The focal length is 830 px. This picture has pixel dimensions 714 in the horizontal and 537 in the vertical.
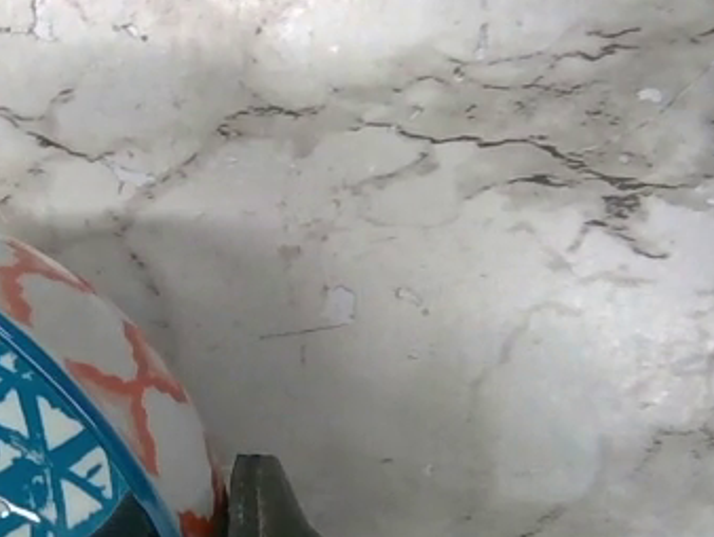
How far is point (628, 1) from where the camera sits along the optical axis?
0.473 ft

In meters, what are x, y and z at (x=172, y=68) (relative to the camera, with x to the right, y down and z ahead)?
(-0.035, -0.037, 0.156)

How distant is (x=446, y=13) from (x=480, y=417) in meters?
0.073

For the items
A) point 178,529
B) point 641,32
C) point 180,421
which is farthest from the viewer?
point 641,32

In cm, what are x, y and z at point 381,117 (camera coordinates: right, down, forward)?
(0.4, -2.6, 15.3)

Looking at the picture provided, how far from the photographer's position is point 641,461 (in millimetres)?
159

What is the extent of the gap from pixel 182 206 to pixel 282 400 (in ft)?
0.142

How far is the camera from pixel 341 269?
159mm

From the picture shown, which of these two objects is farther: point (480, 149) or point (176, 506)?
point (480, 149)

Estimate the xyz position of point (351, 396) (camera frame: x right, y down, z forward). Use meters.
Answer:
(-0.001, 0.025, 0.164)

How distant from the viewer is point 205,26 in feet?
0.505

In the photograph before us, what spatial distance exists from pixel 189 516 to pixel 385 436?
66 millimetres

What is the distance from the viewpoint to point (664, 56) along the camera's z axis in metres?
0.145

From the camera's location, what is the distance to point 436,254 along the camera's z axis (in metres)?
0.156

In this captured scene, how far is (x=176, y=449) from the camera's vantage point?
4.36 inches

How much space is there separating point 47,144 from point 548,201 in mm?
96

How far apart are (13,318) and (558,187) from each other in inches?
3.74

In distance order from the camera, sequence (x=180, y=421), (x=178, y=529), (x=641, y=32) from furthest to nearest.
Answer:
(x=641, y=32) > (x=180, y=421) > (x=178, y=529)

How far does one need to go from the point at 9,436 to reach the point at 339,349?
0.224 ft

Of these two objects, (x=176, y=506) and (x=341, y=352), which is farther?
(x=341, y=352)

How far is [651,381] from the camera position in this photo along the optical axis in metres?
0.155

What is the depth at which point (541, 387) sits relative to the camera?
0.520 feet

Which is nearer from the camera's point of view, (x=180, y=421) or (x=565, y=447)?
(x=180, y=421)
